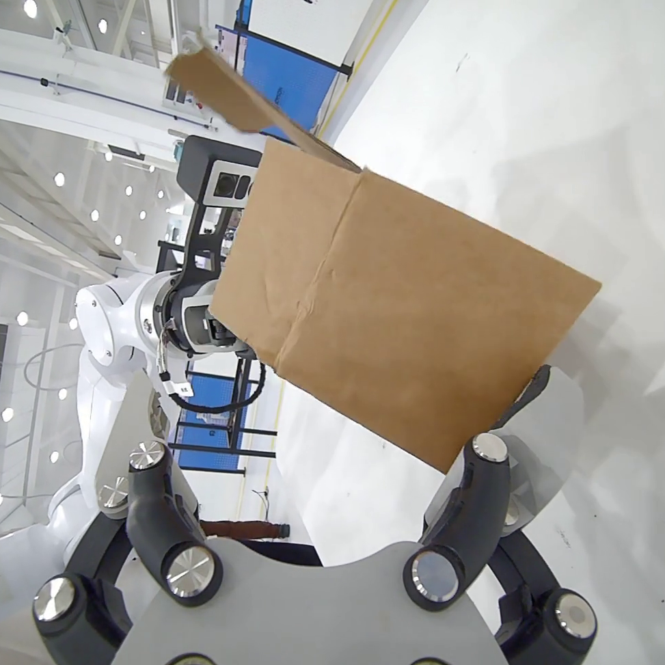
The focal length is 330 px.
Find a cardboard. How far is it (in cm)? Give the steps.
Pixel: (338, 324)
Edge pixels: (271, 366), (384, 178)
Span in the image = sqrt((384 - 271)^2 + (366 - 178)^2) = 219 px
Real span ≈ 8.1 cm
Distance = focal length * real span / span in the image = 330 * 8.1 / 219 = 12.2 cm
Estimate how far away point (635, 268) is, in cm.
11.1
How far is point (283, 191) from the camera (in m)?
0.127
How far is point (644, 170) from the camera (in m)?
0.110
